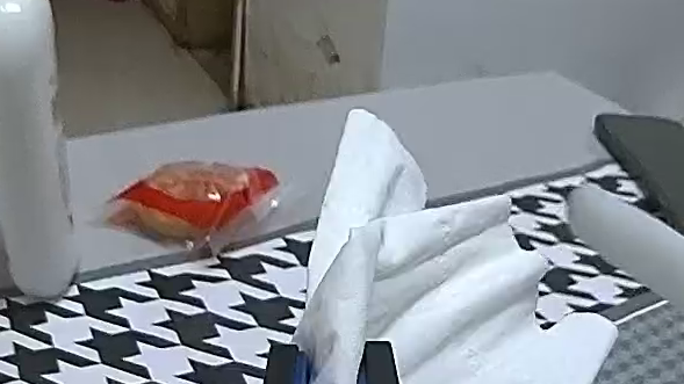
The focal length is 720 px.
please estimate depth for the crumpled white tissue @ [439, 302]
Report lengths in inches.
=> around 5.7 inches
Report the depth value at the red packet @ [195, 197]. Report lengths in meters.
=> around 0.366 meters
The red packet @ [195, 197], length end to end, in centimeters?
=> around 8.3 centimeters
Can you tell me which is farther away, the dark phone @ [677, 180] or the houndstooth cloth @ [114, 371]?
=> the dark phone
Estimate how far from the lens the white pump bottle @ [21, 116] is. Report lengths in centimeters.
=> around 27.5 centimeters
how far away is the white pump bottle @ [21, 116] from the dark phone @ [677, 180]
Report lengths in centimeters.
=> around 39.3 centimeters
